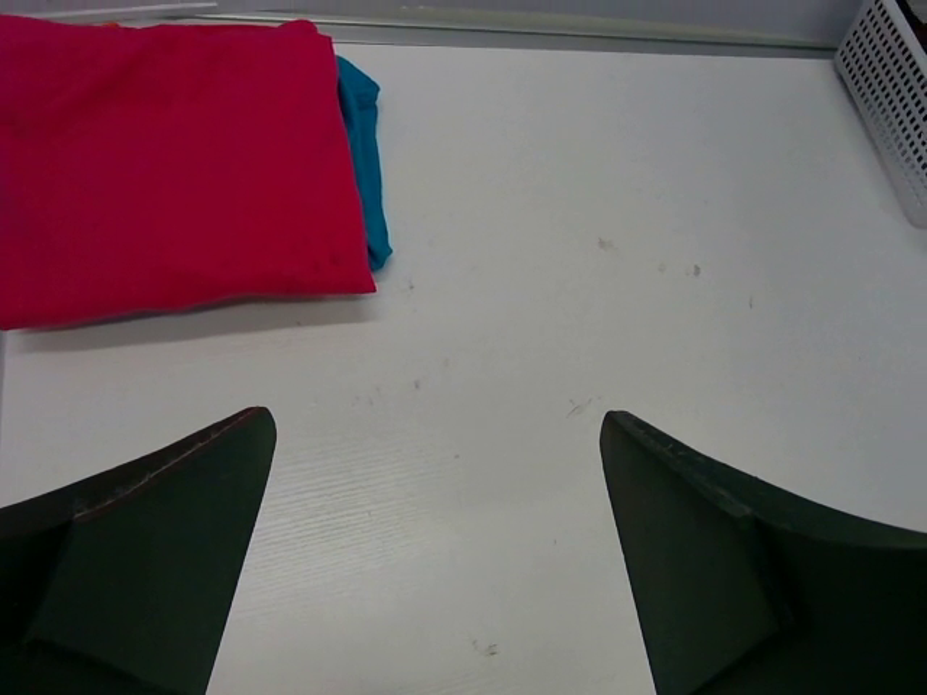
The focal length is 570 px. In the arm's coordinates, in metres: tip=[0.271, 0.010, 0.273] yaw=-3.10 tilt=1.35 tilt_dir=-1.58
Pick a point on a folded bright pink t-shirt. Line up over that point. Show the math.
Folded bright pink t-shirt: at (167, 159)
Going straight down, the gripper lands at: (367, 552)
Offset right in the picture ≈ -0.156 m
Offset up in the picture ≈ 0.234 m
Picture right, in the arm's axes = (cos(yaw), sin(yaw)) = (cos(-3.10), sin(-3.10)) = (-0.999, -0.042)
Picture up, in the arm's axes = (-sin(yaw), cos(yaw)) = (0.042, -0.999)
Move = offset right · picture right + offset up · picture up = -0.156 · (-0.999, -0.042) + 0.234 · (0.042, -0.999) = (0.166, -0.227) m
Target = tip + move = (0.271, 0.010) + (0.166, -0.227) = (0.437, -0.217) m
Distance to move = √(0.166² + (-0.227)²) = 0.281 m
Lined up to begin with (within 0.02 m)? 0.281 ≥ 0.02, so no
